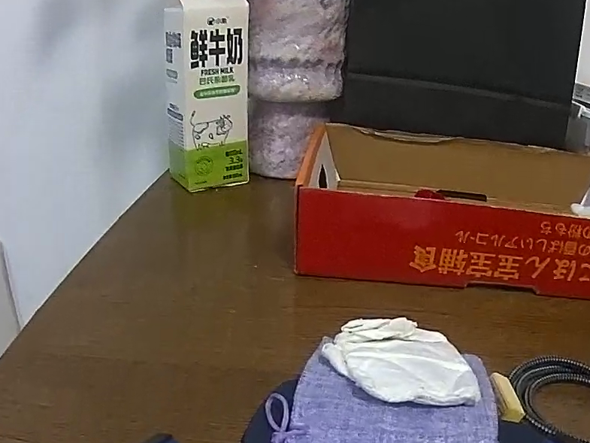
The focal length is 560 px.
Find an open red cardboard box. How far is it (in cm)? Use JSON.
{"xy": [485, 250], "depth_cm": 41.4}
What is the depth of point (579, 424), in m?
0.304
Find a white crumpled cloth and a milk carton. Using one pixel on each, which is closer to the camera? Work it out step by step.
White crumpled cloth: pixel (403, 363), depth ≈ 28.2 cm
Milk carton: pixel (208, 86), depth ≈ 53.2 cm
Comparison: 28.2 < 53.2
Answer: white crumpled cloth
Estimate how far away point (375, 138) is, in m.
0.594
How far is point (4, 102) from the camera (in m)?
0.681
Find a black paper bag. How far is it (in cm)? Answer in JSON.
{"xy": [467, 25], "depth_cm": 54.8}
